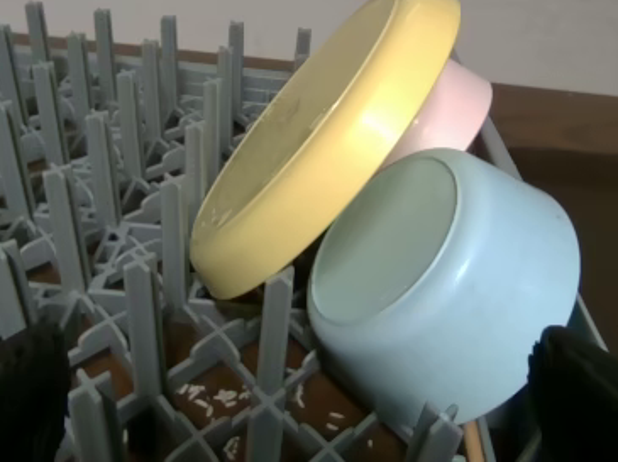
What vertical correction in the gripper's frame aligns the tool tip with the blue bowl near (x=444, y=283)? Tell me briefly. It's 2.0 inches down in the gripper's frame.
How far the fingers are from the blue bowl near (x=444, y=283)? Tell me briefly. Distance is 4.2 inches.
